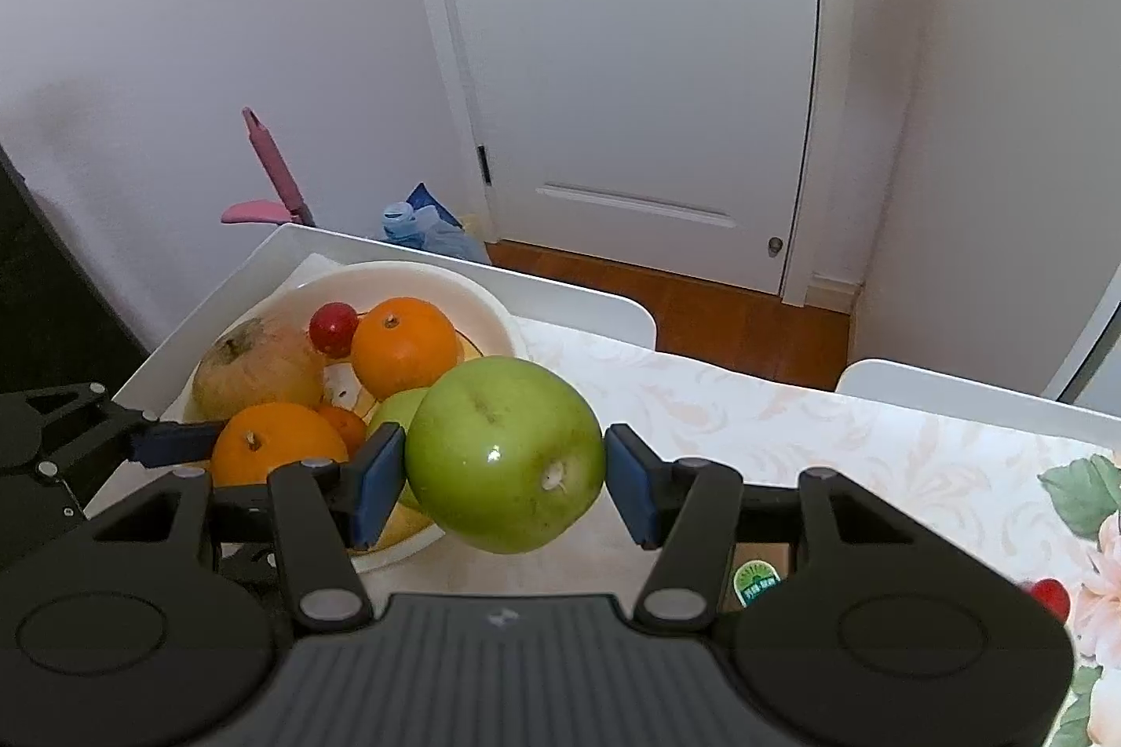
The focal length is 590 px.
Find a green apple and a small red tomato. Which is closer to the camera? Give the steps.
Green apple: pixel (503, 446), depth ≈ 11.9 cm
Small red tomato: pixel (334, 326), depth ≈ 33.4 cm
Compare the depths: 11.9 < 33.4
Closer to the camera: green apple
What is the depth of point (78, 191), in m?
0.63
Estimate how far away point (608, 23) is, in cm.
105.3
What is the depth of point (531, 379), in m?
0.13
